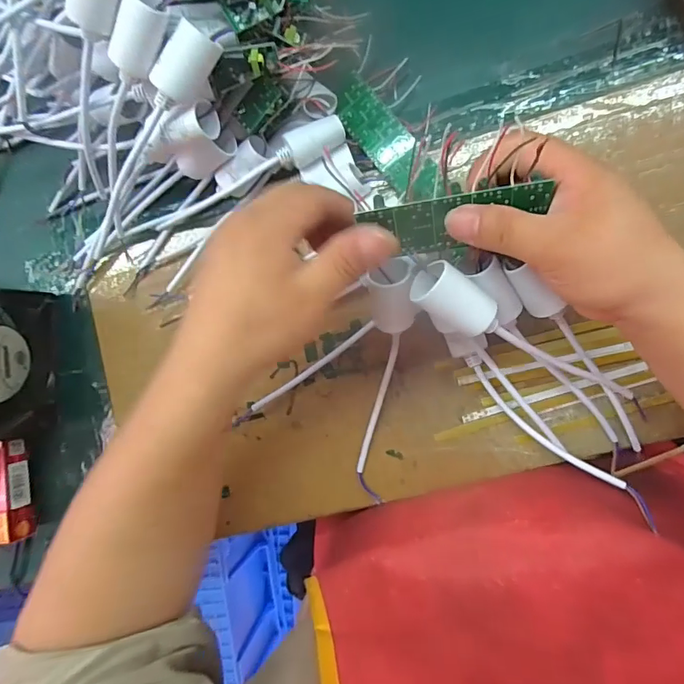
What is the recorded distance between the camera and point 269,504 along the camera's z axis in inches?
15.66

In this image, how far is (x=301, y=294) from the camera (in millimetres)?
231

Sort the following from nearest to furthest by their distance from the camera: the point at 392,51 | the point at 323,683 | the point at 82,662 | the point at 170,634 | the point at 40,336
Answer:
the point at 323,683, the point at 82,662, the point at 170,634, the point at 392,51, the point at 40,336

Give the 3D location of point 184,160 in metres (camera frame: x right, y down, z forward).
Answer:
(-0.121, -0.143, 0.348)

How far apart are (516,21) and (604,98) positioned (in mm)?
93

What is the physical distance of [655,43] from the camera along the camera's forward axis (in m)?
0.32

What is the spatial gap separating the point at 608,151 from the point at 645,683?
12.75 inches

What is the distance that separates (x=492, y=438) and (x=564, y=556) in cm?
10.0

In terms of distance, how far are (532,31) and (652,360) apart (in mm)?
269

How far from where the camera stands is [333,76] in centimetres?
35.4

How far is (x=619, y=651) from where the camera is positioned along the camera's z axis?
22.7cm

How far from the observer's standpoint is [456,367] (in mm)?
355

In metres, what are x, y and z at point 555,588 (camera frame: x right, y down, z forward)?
(0.119, 0.134, 0.262)

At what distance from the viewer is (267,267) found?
0.763ft

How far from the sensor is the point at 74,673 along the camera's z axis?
27.3 centimetres

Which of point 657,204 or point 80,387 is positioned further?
point 80,387

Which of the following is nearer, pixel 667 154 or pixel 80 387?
pixel 667 154

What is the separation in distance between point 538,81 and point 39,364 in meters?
0.48

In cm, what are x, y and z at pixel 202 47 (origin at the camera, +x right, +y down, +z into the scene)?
(-8.4, -17.8, 26.3)

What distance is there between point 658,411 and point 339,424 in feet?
0.78

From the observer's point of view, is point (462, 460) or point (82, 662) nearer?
point (82, 662)

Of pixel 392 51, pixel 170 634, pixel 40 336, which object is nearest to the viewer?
pixel 170 634

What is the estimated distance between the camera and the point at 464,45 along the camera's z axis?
343mm
